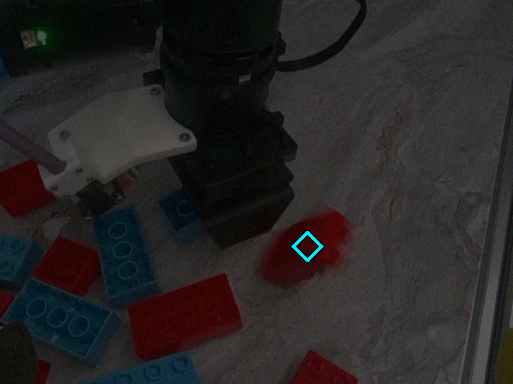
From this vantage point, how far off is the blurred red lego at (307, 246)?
26.5 cm
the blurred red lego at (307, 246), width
3.2 cm
